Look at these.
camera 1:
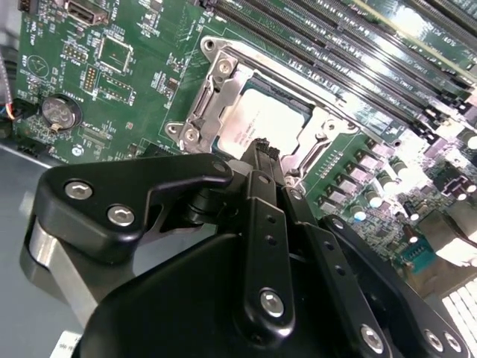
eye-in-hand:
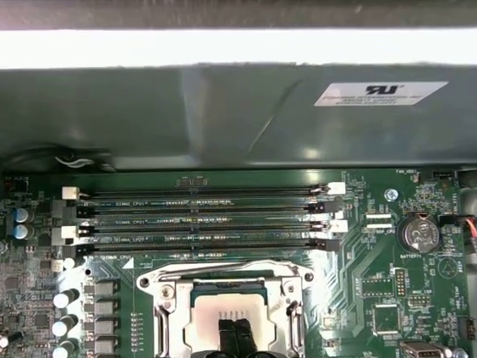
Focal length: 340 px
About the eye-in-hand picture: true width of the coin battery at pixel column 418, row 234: 24 mm.
